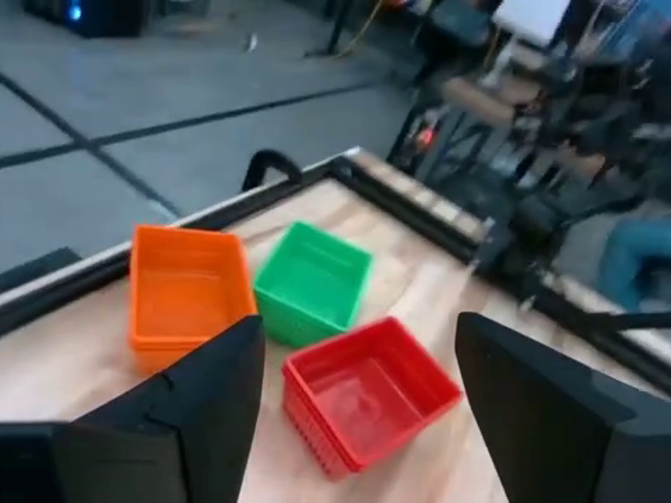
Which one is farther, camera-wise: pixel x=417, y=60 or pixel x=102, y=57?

pixel x=417, y=60

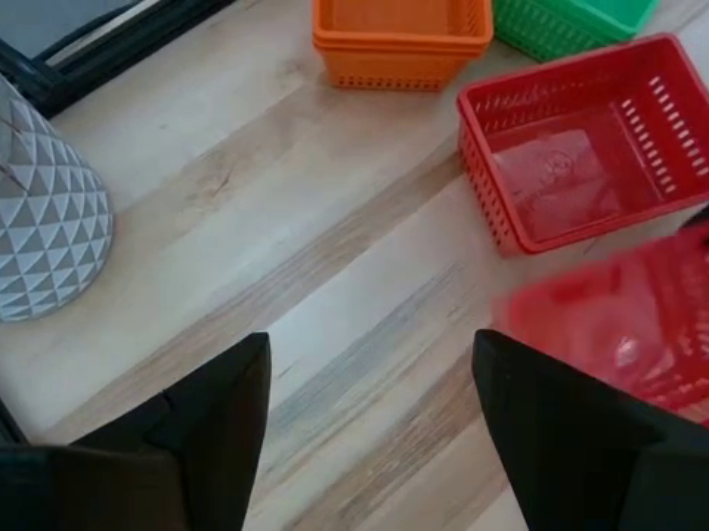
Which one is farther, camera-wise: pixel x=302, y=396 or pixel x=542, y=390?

pixel x=302, y=396

